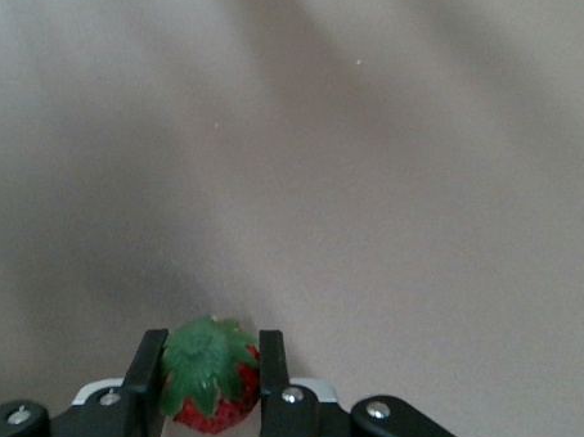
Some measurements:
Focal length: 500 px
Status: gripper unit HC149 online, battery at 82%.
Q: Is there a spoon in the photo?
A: No, there isn't.
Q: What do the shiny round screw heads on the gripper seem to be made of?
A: Shiny metal
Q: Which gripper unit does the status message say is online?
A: The status message says gripper unit HC149 is online.
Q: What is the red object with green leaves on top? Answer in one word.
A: Strawberry
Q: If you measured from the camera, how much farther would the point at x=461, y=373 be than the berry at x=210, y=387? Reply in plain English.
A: The distance from the camera to the point at x=461, y=373 exceeds that to the berry at x=210, y=387 by 53 millimeters.
